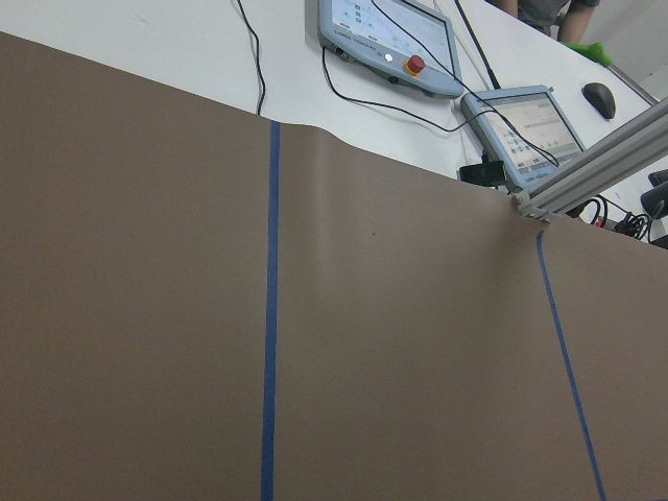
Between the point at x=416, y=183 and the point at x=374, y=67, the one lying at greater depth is the point at x=374, y=67.
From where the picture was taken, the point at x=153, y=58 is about 62.4 cm away.
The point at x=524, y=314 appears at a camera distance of 60.5 cm.
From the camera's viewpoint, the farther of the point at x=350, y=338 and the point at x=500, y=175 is the point at x=500, y=175.
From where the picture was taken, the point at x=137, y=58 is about 61.1 cm away.
